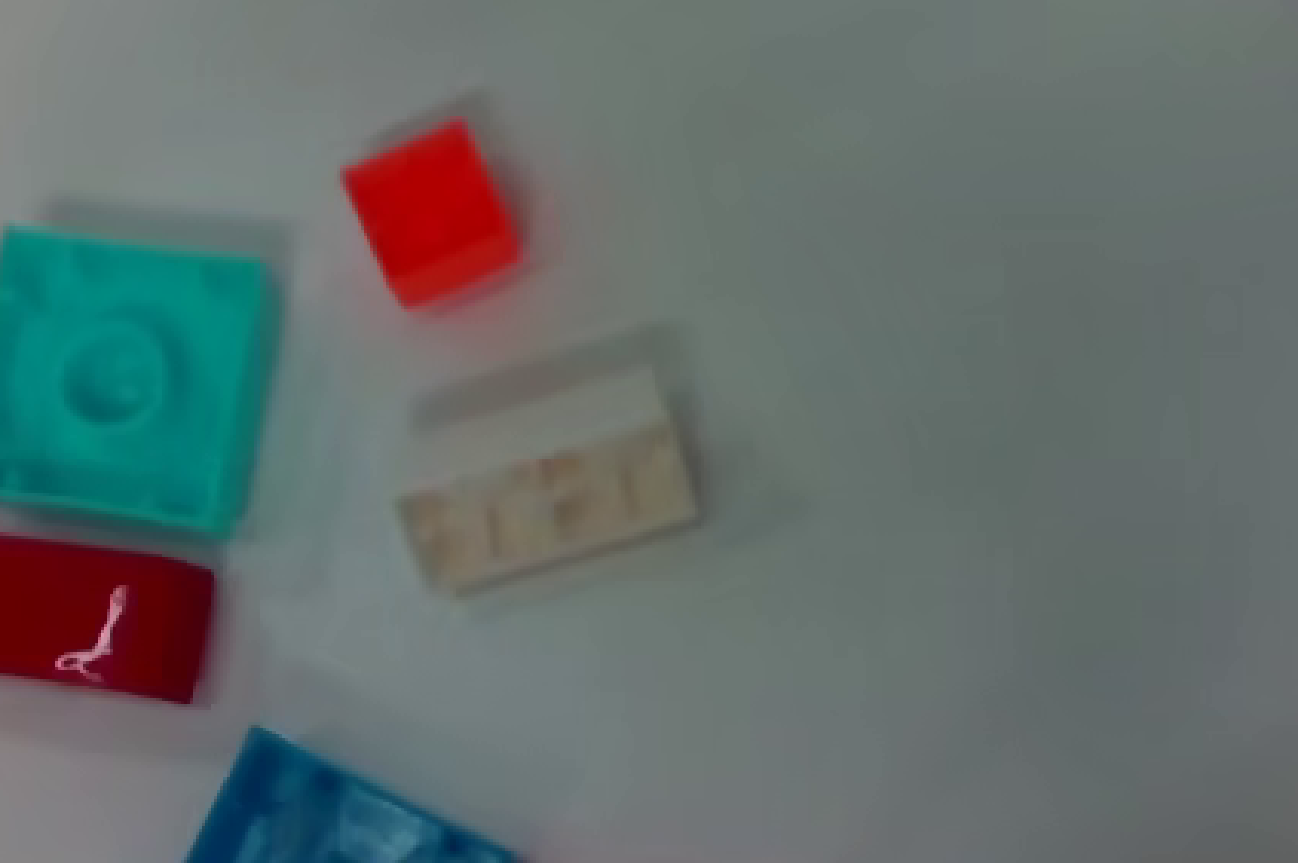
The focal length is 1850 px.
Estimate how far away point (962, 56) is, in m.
0.217
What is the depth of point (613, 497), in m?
0.209
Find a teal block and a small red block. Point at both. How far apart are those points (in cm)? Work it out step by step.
Teal block: pixel (120, 371), depth ≈ 21.0 cm
Small red block: pixel (427, 203), depth ≈ 20.9 cm
Difference in the image plane ≈ 4.0 cm
Depth difference = 21.0 - 20.9 = 0.1 cm
Distance = √(difference in the image plane² + depth difference²) = √(4.0² + 0.1²) = 4.0 cm
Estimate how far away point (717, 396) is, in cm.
21.1
